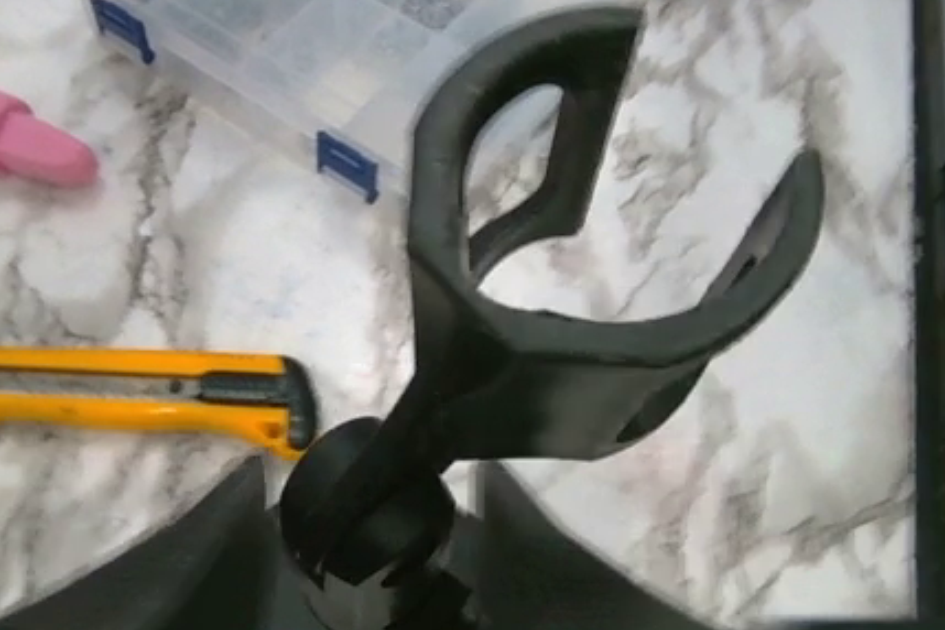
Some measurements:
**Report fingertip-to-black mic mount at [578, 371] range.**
Straight-line range from the fingertips to the black mic mount at [578, 371]: 77 mm.

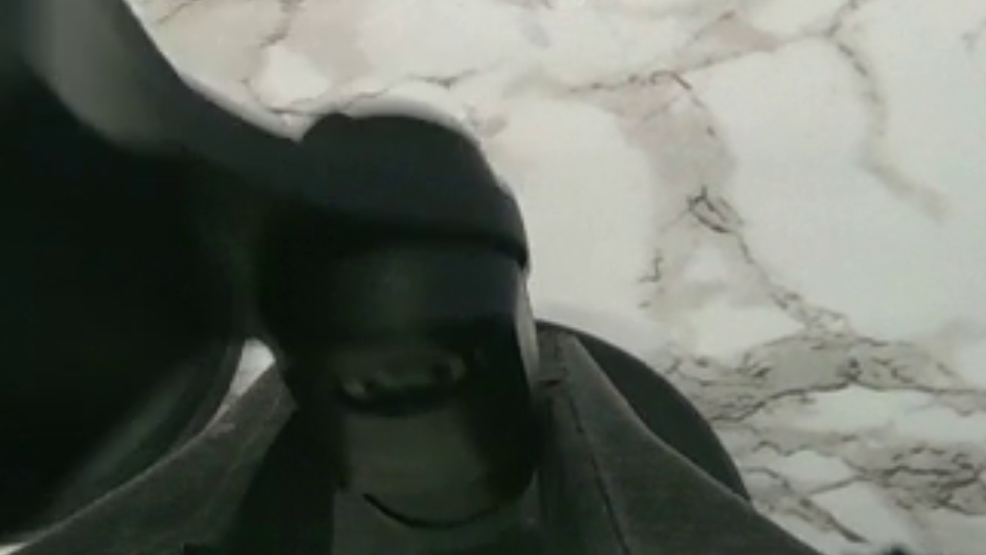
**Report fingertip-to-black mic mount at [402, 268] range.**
Straight-line range from the fingertips to the black mic mount at [402, 268]: 58 mm.

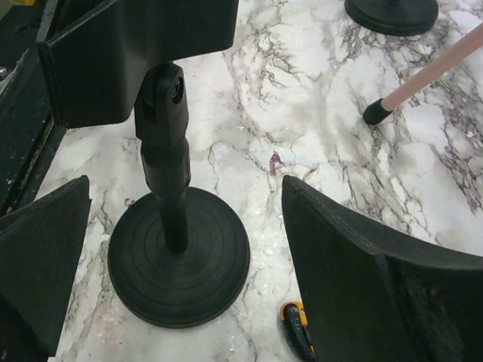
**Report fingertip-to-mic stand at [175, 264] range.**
Straight-line range from the fingertips to the mic stand at [175, 264]: 140 mm.

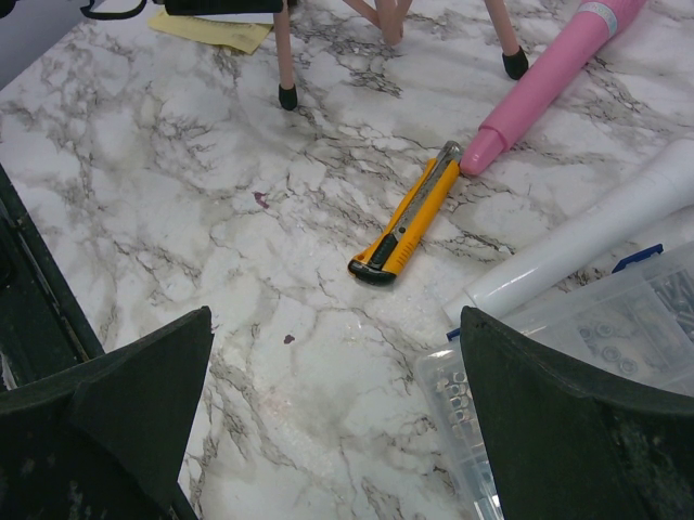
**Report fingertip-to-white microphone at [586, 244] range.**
Straight-line range from the fingertips to the white microphone at [586, 244]: 216 mm.

